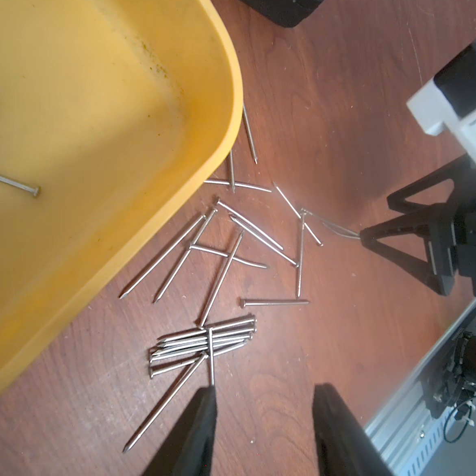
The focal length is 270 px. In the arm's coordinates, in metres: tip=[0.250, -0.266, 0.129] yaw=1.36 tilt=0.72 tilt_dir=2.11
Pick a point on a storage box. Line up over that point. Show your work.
Storage box: at (225, 115)
Spot straight below the gripper: (178, 316)
Offset right in the image ≈ 0.008 m
Offset up in the image ≈ 0.111 m
Image right, in the arm's axes = (cos(yaw), sin(yaw)) = (cos(1.36), sin(1.36)) = (0.209, 0.978)
Image up, in the arm's axes = (-sin(yaw), cos(yaw)) = (-0.978, 0.209)
Move = offset right · image right + offset up · image up = 0.008 · (0.209, 0.978) + 0.111 · (-0.978, 0.209) = (-0.107, 0.031) m
Target = tip + move = (0.250, -0.266) + (-0.107, 0.031) = (0.143, -0.235) m
Length of the move = √((-0.107)² + 0.031²) = 0.111 m
Already lined up (within 0.02 m)? 0.111 ≥ 0.02, so no
